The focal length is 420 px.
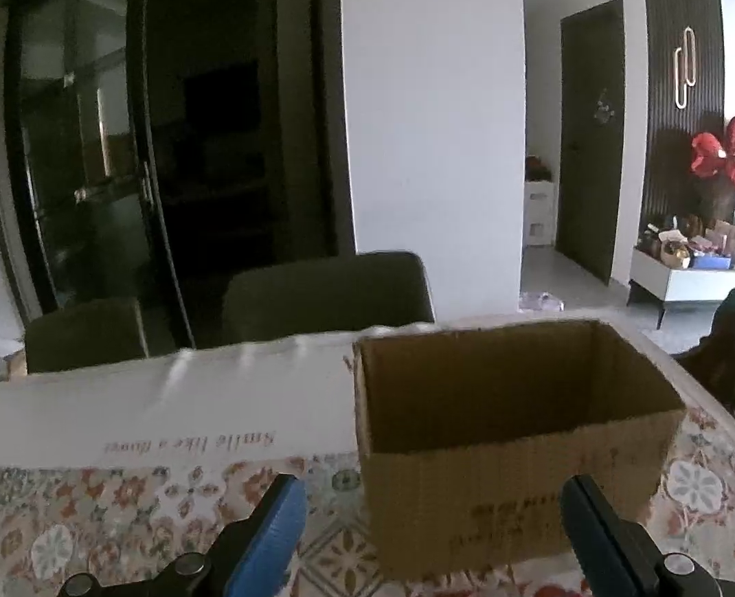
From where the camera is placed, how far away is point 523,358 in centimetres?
36.5

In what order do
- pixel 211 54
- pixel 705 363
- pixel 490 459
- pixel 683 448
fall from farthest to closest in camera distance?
pixel 211 54 → pixel 705 363 → pixel 683 448 → pixel 490 459

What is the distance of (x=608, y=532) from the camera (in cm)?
6.9

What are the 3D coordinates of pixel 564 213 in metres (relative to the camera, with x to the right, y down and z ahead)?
(1.620, -0.766, 3.254)

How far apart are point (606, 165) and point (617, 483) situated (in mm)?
2952

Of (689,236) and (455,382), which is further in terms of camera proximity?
(689,236)

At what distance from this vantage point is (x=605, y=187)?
8.524 ft

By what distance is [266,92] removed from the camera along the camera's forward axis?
141.4 cm

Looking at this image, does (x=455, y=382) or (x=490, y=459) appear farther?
(x=455, y=382)

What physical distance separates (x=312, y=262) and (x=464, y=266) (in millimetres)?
864

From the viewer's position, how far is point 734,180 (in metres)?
1.742

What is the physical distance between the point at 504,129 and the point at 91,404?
1374 millimetres

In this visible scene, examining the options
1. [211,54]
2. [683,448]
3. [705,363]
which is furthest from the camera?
[211,54]

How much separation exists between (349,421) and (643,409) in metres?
0.334

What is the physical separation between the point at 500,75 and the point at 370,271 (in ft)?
3.134

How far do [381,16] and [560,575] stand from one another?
1.446 metres

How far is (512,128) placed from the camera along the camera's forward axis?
1303mm

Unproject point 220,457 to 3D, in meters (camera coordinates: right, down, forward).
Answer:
(-0.182, 0.180, 0.459)

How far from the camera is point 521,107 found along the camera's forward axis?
1.273 m

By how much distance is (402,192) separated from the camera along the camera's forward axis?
137.8cm

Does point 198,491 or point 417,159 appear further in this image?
point 417,159

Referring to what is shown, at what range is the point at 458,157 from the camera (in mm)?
1339

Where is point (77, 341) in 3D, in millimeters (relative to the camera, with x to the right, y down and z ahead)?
(-619, 57, 738)
